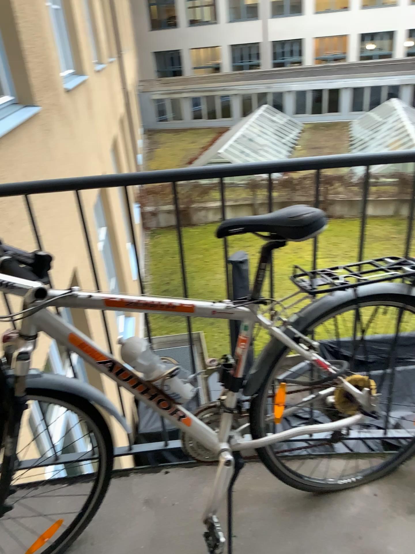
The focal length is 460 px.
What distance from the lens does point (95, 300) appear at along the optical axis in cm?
106

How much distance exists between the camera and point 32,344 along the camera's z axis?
41.2 inches

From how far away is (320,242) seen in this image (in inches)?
55.0

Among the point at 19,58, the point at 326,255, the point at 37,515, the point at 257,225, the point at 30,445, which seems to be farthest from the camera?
the point at 19,58

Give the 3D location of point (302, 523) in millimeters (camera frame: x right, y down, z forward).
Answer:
(287, 753, 1369)

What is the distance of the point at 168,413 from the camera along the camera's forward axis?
1.24 metres

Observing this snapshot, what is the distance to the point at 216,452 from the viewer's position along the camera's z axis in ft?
4.25

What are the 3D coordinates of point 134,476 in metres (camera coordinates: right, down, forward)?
(-0.24, 0.69, 1.54)

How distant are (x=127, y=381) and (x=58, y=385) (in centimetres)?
17

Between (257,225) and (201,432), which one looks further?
(201,432)

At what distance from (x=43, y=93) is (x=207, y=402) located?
2985 millimetres

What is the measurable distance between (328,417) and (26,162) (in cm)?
227

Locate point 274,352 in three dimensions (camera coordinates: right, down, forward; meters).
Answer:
(0.18, 0.22, 1.24)

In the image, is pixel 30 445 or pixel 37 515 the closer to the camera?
pixel 30 445

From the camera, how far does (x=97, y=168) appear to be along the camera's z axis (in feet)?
15.6

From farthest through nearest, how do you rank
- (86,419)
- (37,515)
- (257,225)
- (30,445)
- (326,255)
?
1. (37,515)
2. (326,255)
3. (86,419)
4. (30,445)
5. (257,225)

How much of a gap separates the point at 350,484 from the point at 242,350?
618 millimetres

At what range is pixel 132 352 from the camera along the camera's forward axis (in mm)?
1149

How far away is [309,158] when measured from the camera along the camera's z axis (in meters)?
1.22

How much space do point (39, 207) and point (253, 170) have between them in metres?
1.95

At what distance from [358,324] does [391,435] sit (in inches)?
15.3

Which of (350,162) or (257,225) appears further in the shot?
(350,162)

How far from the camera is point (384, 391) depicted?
4.26 ft
